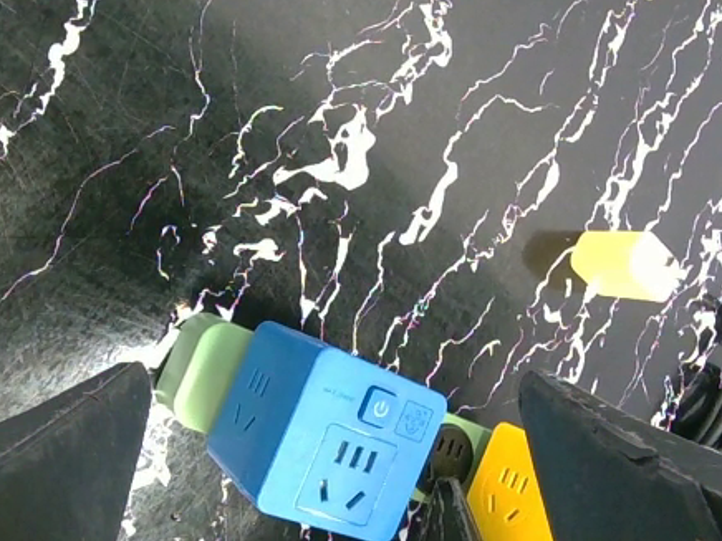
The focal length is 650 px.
Prompt: Compared with the green power strip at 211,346, is the yellow plug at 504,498 further right or left in the photo?
Response: right

Prompt: is the blue cube at 320,435 left or right of the green power strip in this picture?
Response: right

Prompt: Is the blue cube at 320,435 narrow enough for the robot's fingers, which open to 0.2 m?
Response: Yep

